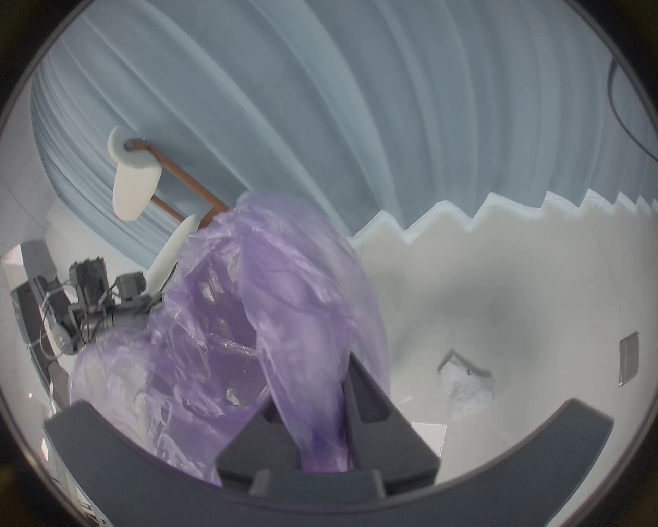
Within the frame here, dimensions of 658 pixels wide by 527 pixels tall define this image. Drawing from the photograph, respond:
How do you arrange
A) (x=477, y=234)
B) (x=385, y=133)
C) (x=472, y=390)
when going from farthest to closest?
(x=477, y=234)
(x=385, y=133)
(x=472, y=390)

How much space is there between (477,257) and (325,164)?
45.6 centimetres

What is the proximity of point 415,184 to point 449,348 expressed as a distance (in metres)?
0.40

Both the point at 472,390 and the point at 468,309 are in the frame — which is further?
the point at 468,309

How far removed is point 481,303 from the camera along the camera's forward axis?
0.32 m

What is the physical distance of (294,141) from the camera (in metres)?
0.35

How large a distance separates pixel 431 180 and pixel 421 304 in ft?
1.05

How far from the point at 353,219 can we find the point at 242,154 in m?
0.38

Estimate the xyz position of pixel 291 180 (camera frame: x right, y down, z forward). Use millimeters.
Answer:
(-112, -253, 508)

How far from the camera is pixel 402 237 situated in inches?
21.11

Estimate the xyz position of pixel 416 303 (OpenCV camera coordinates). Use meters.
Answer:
(0.224, 0.098, 0.415)

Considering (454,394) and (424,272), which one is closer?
(454,394)

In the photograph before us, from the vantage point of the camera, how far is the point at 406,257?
1.629 feet

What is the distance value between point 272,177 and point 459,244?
566mm

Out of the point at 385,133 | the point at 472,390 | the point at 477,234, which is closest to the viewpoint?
the point at 472,390

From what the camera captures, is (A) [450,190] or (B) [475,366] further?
(A) [450,190]

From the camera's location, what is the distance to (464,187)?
0.38 metres

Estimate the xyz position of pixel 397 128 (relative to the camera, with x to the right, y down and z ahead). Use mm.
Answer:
(142, -276, 293)

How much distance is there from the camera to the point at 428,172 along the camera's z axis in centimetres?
38.0

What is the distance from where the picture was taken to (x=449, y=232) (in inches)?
17.74

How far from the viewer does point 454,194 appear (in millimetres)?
432

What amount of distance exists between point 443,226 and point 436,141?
0.25 m

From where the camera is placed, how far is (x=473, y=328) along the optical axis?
1.010 feet
